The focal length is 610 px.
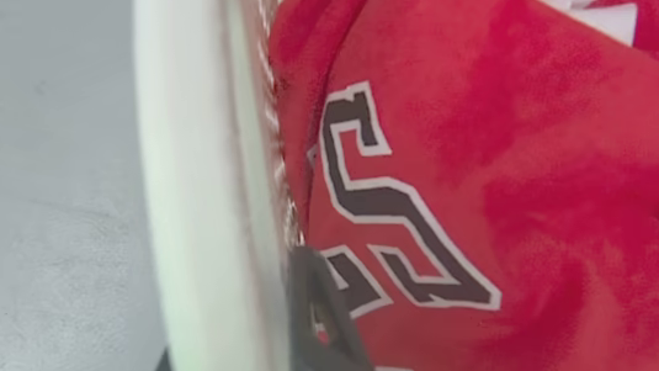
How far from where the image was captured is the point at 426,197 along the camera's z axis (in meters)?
0.160

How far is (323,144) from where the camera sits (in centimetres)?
17.4

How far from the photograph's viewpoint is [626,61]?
16.3 cm

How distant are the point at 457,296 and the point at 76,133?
0.153 m

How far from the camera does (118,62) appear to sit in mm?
227

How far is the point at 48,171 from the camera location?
0.224 meters

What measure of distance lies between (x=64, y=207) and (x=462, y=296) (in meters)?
0.152

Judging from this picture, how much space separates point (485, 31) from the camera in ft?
0.542

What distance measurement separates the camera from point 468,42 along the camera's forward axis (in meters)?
0.165

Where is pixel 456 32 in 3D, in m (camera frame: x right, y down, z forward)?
(0.033, -0.040, 0.165)

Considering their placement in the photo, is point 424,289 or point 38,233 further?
point 38,233

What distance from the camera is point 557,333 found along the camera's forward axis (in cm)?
14.8

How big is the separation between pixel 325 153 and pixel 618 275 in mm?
82

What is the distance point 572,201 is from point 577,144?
0.014 meters

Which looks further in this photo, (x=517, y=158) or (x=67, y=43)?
(x=67, y=43)

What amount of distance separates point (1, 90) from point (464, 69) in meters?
0.170

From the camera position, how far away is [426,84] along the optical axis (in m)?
0.164

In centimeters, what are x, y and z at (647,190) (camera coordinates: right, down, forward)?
(8.2, 0.1, 16.1)

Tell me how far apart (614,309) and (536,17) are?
0.255 ft

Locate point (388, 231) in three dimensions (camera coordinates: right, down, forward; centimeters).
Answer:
(1.6, 1.2, 16.4)

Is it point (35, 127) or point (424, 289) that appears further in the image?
point (35, 127)
